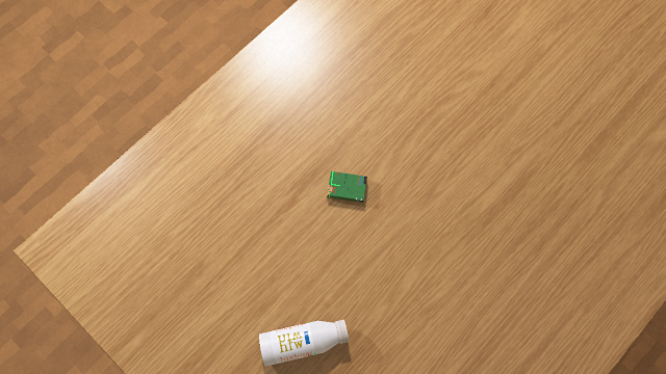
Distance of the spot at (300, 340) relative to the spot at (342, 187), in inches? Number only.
8.8
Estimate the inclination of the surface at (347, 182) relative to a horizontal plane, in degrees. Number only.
0
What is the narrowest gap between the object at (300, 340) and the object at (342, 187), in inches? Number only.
6.7
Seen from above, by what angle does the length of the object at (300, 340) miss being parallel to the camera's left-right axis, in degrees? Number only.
13
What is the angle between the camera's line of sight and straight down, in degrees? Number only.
14
